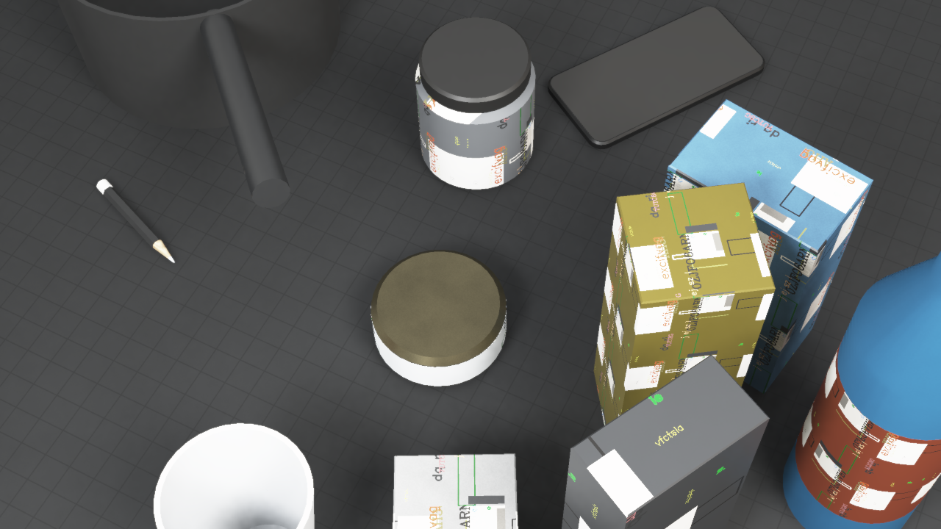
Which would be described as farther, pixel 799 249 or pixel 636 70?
pixel 636 70

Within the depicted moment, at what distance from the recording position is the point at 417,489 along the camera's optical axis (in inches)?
27.64

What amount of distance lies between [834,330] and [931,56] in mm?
254

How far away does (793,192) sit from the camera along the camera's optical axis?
697 mm

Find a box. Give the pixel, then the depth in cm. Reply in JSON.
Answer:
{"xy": [679, 291], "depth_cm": 63.3}

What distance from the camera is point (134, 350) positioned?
0.84 meters

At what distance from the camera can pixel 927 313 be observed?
0.58 metres

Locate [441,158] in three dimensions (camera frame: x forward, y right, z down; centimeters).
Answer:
(87.9, -2.0, -7.2)

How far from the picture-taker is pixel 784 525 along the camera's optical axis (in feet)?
2.52

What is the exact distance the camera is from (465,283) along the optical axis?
82.1 cm

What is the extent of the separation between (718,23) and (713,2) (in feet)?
0.10

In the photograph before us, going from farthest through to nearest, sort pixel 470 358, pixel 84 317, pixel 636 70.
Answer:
pixel 636 70
pixel 84 317
pixel 470 358

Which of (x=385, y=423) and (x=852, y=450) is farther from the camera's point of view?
(x=385, y=423)

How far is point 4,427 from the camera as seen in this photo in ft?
2.66

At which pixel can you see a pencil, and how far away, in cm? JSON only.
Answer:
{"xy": [133, 217], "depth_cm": 88.5}

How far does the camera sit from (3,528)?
0.78 m

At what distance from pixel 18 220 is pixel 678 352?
1.568ft

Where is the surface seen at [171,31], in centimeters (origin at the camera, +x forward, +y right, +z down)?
(84.6, -19.4, -15.1)

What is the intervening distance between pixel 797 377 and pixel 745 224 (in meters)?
0.20
